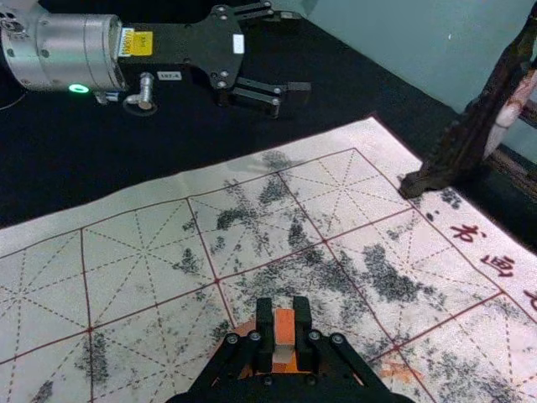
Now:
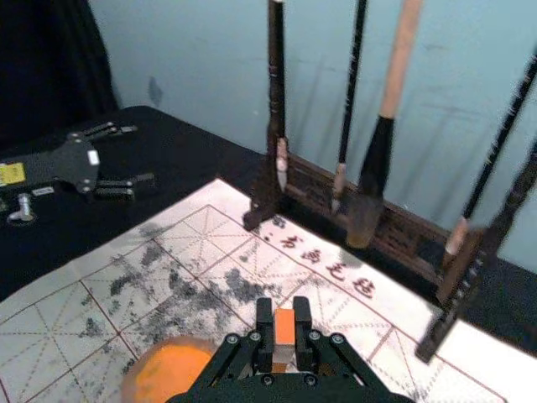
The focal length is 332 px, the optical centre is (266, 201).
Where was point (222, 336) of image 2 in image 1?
[348, 337]
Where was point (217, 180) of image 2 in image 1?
[371, 118]
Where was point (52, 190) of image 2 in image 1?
[180, 76]
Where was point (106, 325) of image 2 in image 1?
[204, 264]
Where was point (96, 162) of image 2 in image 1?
[241, 52]
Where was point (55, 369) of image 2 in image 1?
[141, 298]
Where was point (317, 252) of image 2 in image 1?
[509, 261]
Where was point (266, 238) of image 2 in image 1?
[429, 216]
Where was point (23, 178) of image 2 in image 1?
[150, 52]
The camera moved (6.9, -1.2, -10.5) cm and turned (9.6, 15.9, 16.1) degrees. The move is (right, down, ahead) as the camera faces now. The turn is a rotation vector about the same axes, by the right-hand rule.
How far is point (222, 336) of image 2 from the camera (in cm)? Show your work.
Match in image 1: (348, 337)
Lens distortion: small
Without the rotation = (348, 337) rotated by (-9.6, -15.9, -16.1) degrees = (301, 382)
Parallax in x = 301 - 222 = 79 px
Pixels from centre = 301 - 266 = 35 px
Depth = (focal length × move right - pixels from centre × move ahead) / parallax = (332 × 6.9 - 35 × (-10.5)) / 79 = (2290.8 - (-367.5)) / 79 = 2658.3 / 79 = 33.6 cm
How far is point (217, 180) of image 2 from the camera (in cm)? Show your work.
Match in image 1: (371, 118)
Lens distortion: small
Without the rotation = (371, 118) rotated by (-9.6, -15.9, -16.1) degrees = (257, 165)
Parallax in x = 257 - 217 = 40 px
Pixels from centre = 257 - 266 = -9 px
Depth = (focal length × move right - pixels from centre × move ahead) / parallax = (332 × 6.9 - (-9) × (-10.5)) / 40 = (2290.8 - 94.5) / 40 = 2196.3 / 40 = 54.9 cm
